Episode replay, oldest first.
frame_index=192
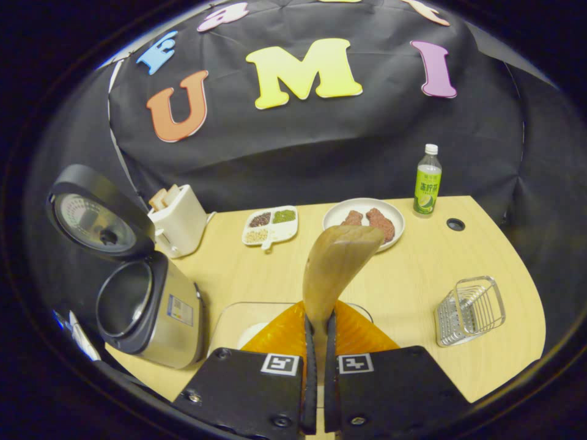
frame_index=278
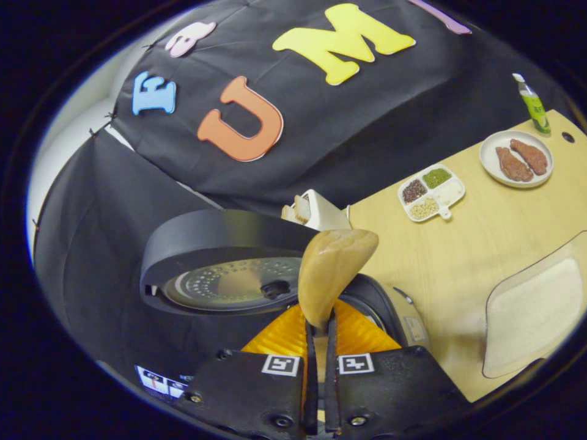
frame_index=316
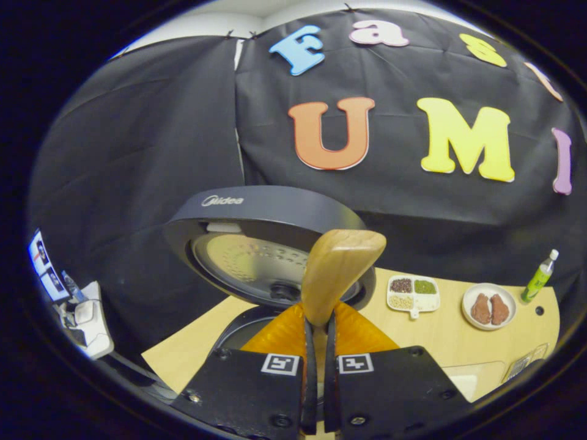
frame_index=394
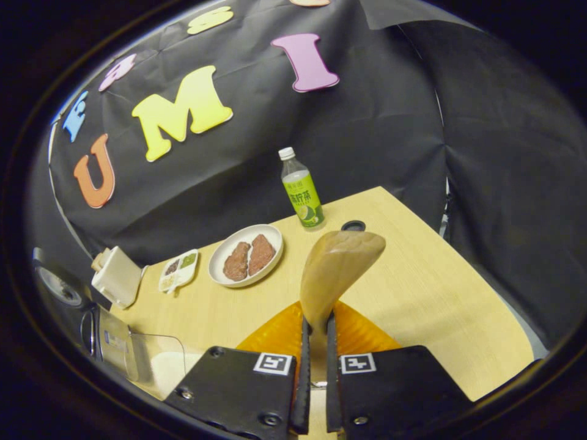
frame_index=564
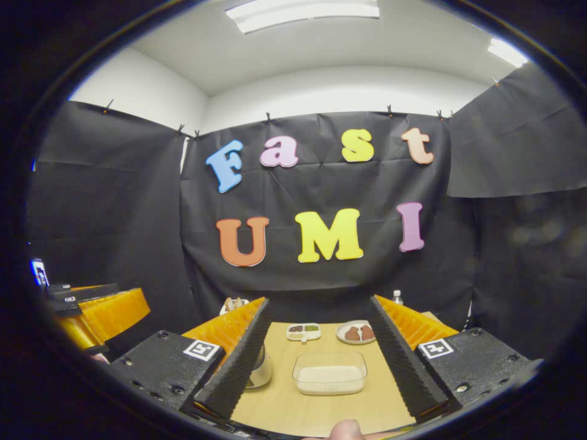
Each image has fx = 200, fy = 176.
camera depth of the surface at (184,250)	111.0 centimeters
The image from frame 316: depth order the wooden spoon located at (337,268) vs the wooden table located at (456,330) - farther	the wooden table
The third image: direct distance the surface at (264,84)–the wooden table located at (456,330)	119.5 centimeters
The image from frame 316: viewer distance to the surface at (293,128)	69.0 centimeters
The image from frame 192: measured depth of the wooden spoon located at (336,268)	8.8 centimeters
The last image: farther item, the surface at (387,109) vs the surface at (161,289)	the surface at (387,109)
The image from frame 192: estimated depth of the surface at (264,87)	51.4 centimeters
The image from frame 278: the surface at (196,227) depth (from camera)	10.9 centimeters
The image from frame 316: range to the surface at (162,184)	77.1 centimeters
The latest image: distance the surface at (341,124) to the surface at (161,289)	162.1 centimeters
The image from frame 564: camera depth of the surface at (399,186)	102.8 centimeters
